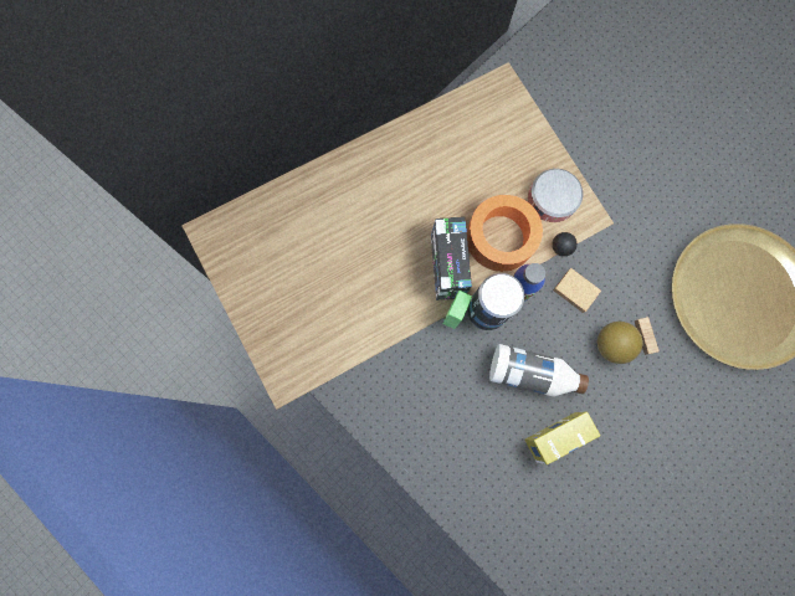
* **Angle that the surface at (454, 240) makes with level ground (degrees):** 0
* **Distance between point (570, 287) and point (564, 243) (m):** 0.07
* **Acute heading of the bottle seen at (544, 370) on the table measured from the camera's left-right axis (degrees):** 14
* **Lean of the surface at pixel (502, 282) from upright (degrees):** 89
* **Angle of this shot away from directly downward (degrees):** 12
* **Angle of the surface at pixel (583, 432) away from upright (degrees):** 90
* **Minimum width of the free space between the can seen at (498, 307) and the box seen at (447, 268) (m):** 0.01
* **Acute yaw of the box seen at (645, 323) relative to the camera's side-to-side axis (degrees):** 77
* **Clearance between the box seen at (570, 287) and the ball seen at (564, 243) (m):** 0.02
